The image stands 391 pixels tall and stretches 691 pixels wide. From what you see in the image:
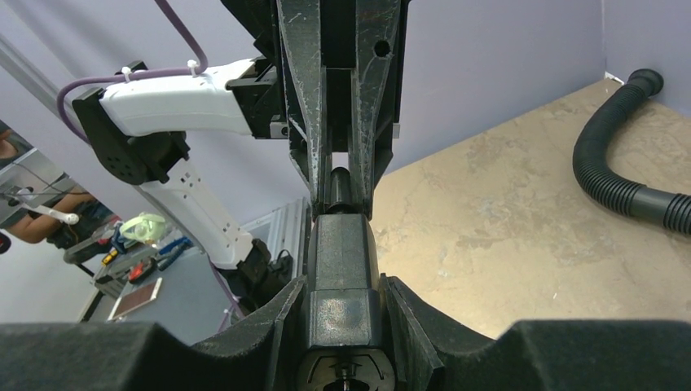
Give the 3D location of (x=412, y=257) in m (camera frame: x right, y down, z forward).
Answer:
(0.107, 0.103, 0.622)

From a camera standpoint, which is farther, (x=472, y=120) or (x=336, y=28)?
(x=472, y=120)

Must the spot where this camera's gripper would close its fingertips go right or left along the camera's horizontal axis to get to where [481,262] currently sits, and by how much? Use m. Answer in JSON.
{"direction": "right", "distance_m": 0.206}

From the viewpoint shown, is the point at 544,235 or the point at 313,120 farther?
the point at 544,235

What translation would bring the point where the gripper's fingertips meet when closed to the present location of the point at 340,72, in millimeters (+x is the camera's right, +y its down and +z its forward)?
(-3, -95, 18)

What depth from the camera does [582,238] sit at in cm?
50.3

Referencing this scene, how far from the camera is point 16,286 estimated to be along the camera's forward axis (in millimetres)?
2124

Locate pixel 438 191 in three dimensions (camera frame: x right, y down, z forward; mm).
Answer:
(176, -17, 716)

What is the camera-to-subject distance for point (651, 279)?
1.389 ft

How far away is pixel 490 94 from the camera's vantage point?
2.519ft

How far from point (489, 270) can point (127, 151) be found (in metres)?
0.514

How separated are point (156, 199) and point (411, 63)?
0.535 meters

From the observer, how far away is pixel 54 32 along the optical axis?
2.170 feet

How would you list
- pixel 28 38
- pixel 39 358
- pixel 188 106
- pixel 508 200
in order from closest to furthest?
pixel 39 358
pixel 188 106
pixel 508 200
pixel 28 38

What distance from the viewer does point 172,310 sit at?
0.831 meters

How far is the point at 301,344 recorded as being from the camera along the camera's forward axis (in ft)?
0.295

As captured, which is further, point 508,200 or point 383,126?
point 508,200

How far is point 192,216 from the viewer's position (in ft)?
1.677

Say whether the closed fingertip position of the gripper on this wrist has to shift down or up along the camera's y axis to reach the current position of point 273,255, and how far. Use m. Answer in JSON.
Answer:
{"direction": "down", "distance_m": 0.091}

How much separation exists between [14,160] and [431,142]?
52.22 inches

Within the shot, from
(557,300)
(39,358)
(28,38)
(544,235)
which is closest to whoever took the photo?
(39,358)

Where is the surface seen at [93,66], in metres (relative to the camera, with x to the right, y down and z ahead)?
(-0.519, -0.267, 0.702)

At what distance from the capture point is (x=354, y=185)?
0.485 feet

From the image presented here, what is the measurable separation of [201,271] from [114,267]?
606 mm

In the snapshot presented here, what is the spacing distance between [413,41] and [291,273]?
530 mm

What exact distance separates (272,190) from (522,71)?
63.6cm

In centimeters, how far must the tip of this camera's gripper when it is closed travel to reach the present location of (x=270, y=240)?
73.5
